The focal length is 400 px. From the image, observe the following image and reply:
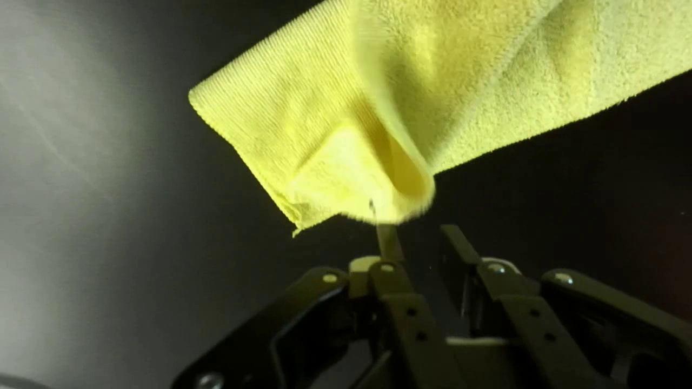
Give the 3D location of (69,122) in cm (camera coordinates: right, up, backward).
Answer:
(-15.2, 4.0, -21.6)

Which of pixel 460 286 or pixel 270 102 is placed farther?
pixel 270 102

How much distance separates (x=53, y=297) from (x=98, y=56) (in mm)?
195

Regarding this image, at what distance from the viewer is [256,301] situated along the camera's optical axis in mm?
322

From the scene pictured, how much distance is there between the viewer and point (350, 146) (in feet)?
0.68

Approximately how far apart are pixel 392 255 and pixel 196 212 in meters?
0.17

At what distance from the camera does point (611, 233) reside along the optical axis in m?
0.28

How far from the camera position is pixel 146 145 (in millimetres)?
230

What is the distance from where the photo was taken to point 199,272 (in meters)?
0.29

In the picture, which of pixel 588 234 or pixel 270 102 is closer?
pixel 270 102

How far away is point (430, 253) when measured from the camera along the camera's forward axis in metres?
0.28

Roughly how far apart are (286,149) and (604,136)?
184mm

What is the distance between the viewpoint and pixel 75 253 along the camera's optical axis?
27.0 cm

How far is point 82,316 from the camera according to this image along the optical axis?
309mm

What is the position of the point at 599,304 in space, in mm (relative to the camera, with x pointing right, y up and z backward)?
(68, -29, -107)

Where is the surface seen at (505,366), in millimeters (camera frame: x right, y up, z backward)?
(35, -38, -88)

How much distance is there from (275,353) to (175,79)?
172mm

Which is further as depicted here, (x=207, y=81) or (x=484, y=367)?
(x=207, y=81)

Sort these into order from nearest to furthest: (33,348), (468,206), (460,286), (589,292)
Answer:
(589,292), (460,286), (468,206), (33,348)

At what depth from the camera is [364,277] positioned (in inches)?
5.19

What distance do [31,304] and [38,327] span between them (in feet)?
0.09

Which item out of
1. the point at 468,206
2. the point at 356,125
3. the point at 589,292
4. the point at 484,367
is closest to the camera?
the point at 484,367

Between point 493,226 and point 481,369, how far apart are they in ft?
0.62
